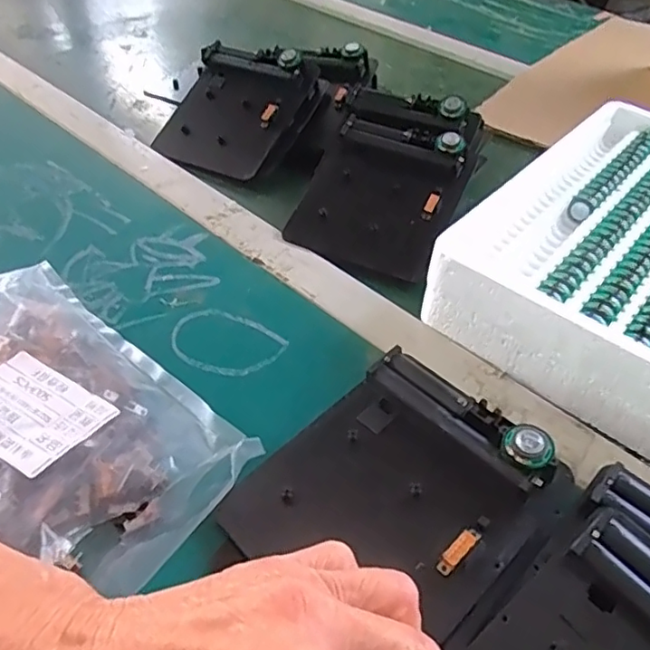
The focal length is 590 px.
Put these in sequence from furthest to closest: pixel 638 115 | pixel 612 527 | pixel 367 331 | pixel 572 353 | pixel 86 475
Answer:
pixel 638 115 → pixel 367 331 → pixel 572 353 → pixel 86 475 → pixel 612 527

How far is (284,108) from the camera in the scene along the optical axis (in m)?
0.518

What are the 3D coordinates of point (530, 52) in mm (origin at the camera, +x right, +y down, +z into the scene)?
(266, -353, 763)

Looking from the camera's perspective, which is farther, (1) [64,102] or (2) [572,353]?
(1) [64,102]

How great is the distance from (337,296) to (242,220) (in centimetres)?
10.8

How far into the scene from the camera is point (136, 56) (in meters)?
0.692

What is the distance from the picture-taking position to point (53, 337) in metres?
0.325

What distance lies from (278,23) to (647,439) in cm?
71.5

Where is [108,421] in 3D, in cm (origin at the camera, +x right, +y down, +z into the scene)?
(-10.0, 4.5, 27.2)

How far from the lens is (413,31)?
2.496ft

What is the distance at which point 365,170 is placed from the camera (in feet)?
1.505

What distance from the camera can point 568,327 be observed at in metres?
0.312

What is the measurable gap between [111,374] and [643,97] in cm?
65.3

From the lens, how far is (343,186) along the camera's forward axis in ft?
1.491

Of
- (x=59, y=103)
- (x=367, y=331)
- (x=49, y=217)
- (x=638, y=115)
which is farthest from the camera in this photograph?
(x=59, y=103)

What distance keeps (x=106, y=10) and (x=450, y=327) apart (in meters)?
0.779

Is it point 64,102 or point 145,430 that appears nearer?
point 145,430

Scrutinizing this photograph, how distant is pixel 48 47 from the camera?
0.716 metres

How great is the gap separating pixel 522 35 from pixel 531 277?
1.966 feet

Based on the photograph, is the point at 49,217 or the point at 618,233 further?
the point at 49,217

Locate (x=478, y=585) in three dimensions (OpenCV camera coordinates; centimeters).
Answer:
(6.3, 10.7, 24.2)

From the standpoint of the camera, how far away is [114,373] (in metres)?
0.310

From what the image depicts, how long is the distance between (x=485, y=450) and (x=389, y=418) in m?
0.051
